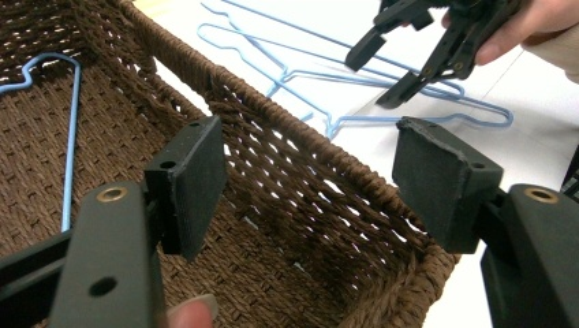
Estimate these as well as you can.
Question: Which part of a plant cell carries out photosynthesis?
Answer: The chloroplast carries out photosynthesis.

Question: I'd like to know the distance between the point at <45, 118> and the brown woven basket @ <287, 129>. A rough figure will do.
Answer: 26 cm

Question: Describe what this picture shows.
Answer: A black gripper has its jaws on either side of a brown woven basket's rim, with a blue hanger inside the basket, more blue hangers on a white surface beyond it, and a hand near another black gripper at the top right.

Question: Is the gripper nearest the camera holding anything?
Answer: It doesn't seem to be gripping anything firmly, but the edge of a brown woven basket is between its jaws.

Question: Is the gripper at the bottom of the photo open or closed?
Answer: It is open, with its two jaws well apart.

